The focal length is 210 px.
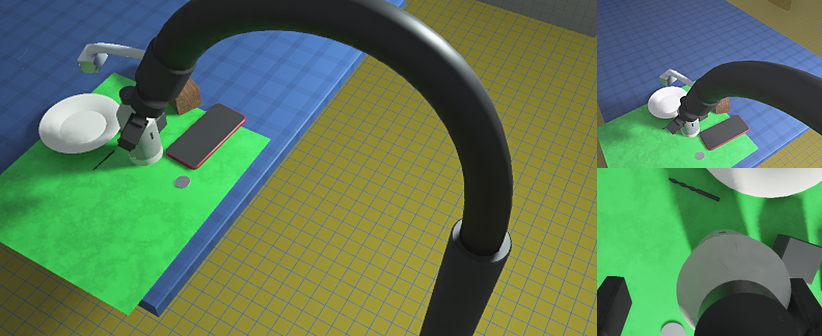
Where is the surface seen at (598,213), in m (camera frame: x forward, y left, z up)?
(0.197, 0.107, 0.037)

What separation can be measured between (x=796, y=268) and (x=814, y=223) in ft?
0.179

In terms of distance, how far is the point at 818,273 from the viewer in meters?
0.199

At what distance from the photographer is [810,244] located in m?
0.164

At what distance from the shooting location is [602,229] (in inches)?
7.82

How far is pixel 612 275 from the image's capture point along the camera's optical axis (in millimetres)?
205

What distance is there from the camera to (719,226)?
0.195 meters

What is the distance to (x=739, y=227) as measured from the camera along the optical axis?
195mm

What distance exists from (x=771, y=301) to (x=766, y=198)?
0.151 m

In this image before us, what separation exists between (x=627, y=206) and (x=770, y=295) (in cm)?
17.4

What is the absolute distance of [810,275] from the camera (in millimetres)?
167

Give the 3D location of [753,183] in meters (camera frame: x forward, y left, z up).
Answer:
(0.176, -0.037, 0.058)

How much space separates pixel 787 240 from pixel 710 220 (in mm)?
71

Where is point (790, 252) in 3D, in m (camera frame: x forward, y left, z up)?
(0.165, -0.064, 0.000)

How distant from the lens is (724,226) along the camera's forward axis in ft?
0.640

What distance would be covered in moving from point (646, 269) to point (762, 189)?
0.430 ft

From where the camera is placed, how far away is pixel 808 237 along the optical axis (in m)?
0.194
